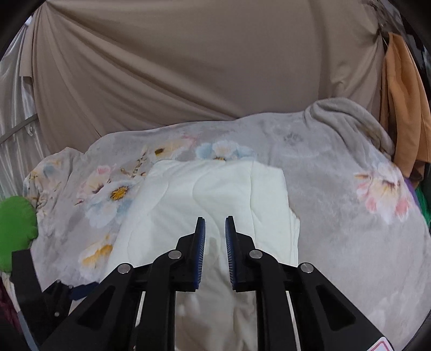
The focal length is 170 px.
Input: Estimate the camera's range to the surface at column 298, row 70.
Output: 43.2 centimetres
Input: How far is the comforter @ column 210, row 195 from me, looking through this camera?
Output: 20.7 centimetres
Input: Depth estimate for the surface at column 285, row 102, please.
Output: 53.8 centimetres
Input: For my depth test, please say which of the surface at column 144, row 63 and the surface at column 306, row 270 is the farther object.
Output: the surface at column 144, row 63
